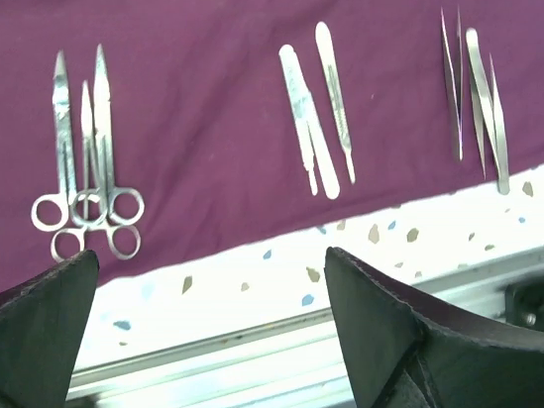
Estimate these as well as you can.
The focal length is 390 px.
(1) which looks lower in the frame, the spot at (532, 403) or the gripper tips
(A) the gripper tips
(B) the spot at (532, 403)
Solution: (B) the spot at (532, 403)
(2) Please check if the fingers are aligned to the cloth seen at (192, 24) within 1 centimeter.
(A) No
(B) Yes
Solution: (A) No
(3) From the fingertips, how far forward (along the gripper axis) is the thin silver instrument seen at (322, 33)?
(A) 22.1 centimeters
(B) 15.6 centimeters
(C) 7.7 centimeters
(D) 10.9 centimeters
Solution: (A) 22.1 centimeters
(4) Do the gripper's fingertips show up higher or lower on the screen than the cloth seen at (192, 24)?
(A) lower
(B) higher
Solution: (A) lower
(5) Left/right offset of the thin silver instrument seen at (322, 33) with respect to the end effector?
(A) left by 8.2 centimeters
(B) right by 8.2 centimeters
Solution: (B) right by 8.2 centimeters
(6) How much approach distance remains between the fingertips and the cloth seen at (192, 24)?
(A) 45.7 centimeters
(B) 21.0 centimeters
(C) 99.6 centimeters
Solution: (B) 21.0 centimeters
